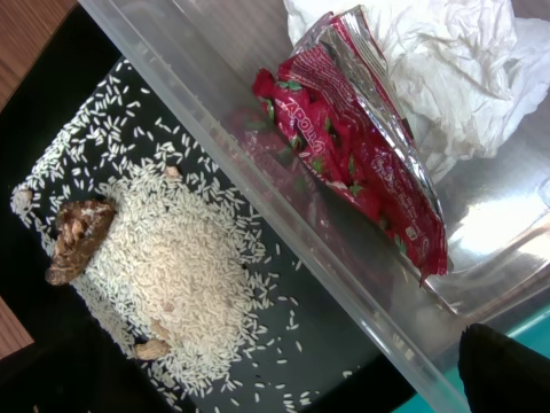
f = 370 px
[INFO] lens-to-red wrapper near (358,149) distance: 167 mm
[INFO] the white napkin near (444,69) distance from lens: 166 mm
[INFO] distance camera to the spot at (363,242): 182 mm
